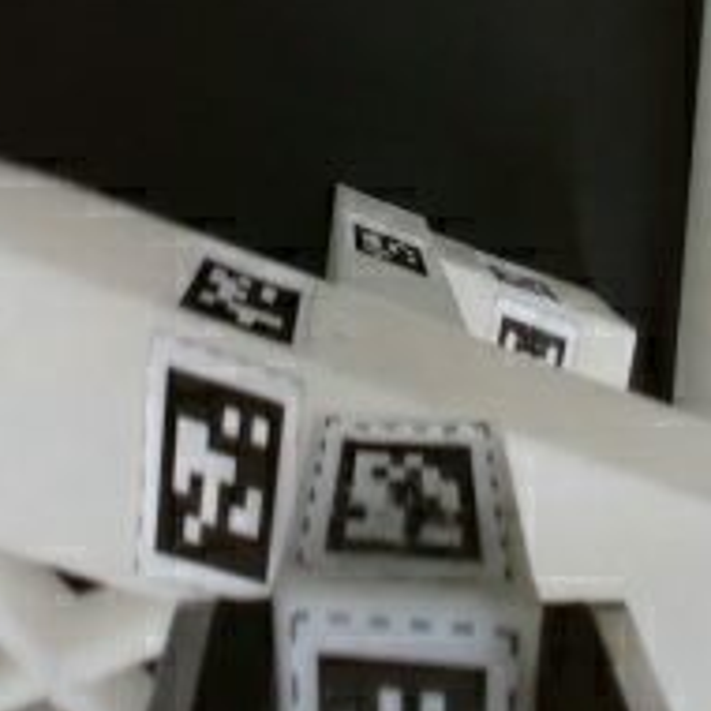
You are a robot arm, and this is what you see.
Input: What's the depth of the spot at pixel (x=76, y=252) in this frame (inches)?
Output: The camera is 4.2 inches from the spot at pixel (x=76, y=252).
Input: Is the spot at pixel (x=95, y=544) out past 2 inches from the camera? Write 1 for yes and 0 for no.
Output: 1
Input: Along the viewing direction, how far away is the spot at pixel (x=331, y=701) (inches)?
Output: Around 2.7 inches.
Input: how far away is the spot at pixel (x=357, y=709) from the camera in this shot
Report lengths in inches.
Output: Around 2.7 inches.
Input: The spot at pixel (x=323, y=174) — depth (inches)?
Output: The camera is 7.5 inches from the spot at pixel (x=323, y=174).
Input: Okay, the spot at pixel (x=694, y=72) versus the spot at pixel (x=327, y=353): which one's closer to the camera?
Output: The nearer one is the spot at pixel (x=327, y=353).
